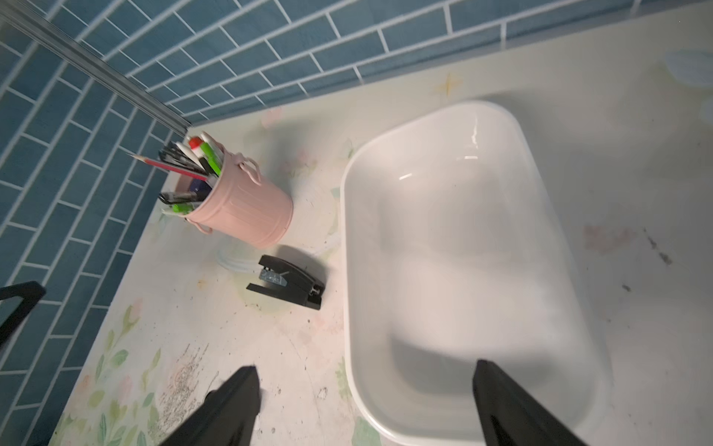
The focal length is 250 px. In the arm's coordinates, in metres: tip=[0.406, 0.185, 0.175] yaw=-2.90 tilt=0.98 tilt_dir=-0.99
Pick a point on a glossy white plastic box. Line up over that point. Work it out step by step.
Glossy white plastic box: pixel (464, 288)
Where the gripper would land: (440, 364)
Error right in the image: about 0.030 m
Error up in the image: about 0.063 m
Image right, in the arm's axes = (cos(yaw), sin(yaw)) = (cos(-2.90), sin(-2.90)) = (-0.971, -0.239)
Image up, in the arm's axes = (-sin(yaw), cos(yaw)) = (0.239, -0.971)
Move = error right * image right + error up * image up = 0.030 * (-0.971, -0.239) + 0.063 * (0.239, -0.971) = (-0.014, -0.068) m
Goal = tip + move = (0.406, 0.185) + (-0.014, -0.068) = (0.392, 0.117) m
Distance to move = sqrt((-0.014)^2 + (-0.068)^2) = 0.069 m
Already lined up (within 0.02 m)? 0.069 >= 0.02, so no
